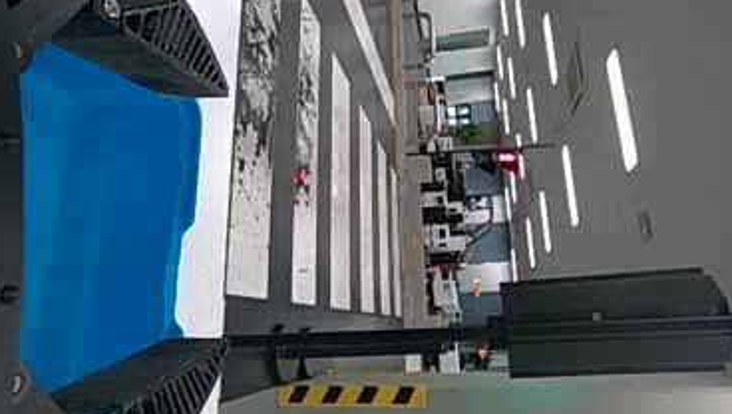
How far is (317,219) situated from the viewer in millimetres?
3038

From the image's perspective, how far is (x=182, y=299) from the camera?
1.537ft

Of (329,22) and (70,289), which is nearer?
(70,289)

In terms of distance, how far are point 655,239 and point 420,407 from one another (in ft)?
8.25

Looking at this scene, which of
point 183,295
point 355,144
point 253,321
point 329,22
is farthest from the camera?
point 355,144

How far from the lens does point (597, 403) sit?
1.88 meters

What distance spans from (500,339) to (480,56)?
18.115 ft

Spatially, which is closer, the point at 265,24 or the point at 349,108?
the point at 265,24

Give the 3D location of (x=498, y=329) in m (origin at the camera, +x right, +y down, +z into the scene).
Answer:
(0.453, 0.420, 1.450)

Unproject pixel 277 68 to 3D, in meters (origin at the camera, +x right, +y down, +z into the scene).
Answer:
(-0.522, -0.819, 2.594)

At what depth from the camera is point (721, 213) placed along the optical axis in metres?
2.59

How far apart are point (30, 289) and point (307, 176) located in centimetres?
264.2

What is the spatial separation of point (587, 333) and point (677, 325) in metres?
0.27

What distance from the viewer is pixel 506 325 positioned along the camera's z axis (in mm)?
1448

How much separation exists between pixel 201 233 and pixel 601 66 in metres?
4.67

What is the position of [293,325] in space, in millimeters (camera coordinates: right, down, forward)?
(-422, 693, 2529)

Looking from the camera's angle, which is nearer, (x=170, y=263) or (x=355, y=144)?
(x=170, y=263)

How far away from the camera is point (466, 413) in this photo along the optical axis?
200.7 centimetres

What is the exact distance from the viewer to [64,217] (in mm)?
340

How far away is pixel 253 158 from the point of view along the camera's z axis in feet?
7.28

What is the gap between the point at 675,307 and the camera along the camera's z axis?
4.488 ft

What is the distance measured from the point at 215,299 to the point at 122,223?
0.19m

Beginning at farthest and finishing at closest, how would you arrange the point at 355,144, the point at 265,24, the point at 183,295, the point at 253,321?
the point at 355,144
the point at 265,24
the point at 253,321
the point at 183,295
